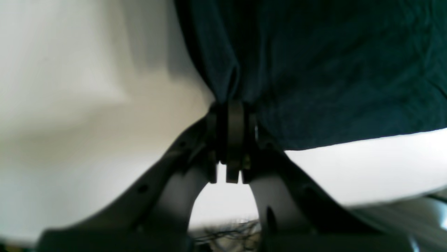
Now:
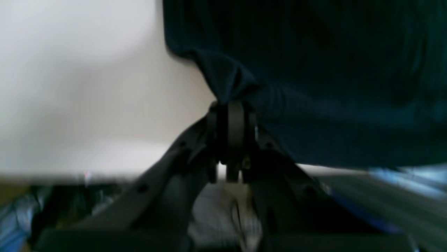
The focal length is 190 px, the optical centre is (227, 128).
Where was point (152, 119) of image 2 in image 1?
[49, 177]
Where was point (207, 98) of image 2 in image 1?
[147, 141]
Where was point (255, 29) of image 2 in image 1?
[221, 37]
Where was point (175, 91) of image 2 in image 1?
[90, 131]
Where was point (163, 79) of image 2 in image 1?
[66, 112]
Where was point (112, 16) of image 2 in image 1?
out of view
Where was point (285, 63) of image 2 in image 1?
[263, 89]
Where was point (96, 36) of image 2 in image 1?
out of view
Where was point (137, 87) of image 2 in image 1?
[16, 126]
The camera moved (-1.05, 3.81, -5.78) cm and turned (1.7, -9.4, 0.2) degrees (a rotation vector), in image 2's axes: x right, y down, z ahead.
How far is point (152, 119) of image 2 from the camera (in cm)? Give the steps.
Match in image 1: (49, 177)
Lens distortion: small
Without the rotation = (49, 177) rotated by (-1.7, 9.4, -0.2) degrees = (99, 177)
Parallax in y = 177 - 119 = 58 px
Pixels from centre = 177 - 128 = 49 px
Depth = (focal length × move down - pixels from centre × move ahead) / parallax = (190 × 3.81 - 49 × (-5.78)) / 58 = (723.9 - (-283.22)) / 58 = 1007.12 / 58 = 17.4 cm
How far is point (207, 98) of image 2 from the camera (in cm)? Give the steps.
Match in image 1: (147, 141)
Lens distortion: small
Without the rotation = (147, 141) rotated by (-1.7, 9.4, -0.2) degrees = (182, 146)
Parallax in y = 146 - 98 = 48 px
Pixels from centre = 146 - 128 = 18 px
Depth = (focal length × move down - pixels from centre × move ahead) / parallax = (190 × 3.81 - 18 × (-5.78)) / 48 = (723.9 - (-104.04)) / 48 = 827.94 / 48 = 17.2 cm
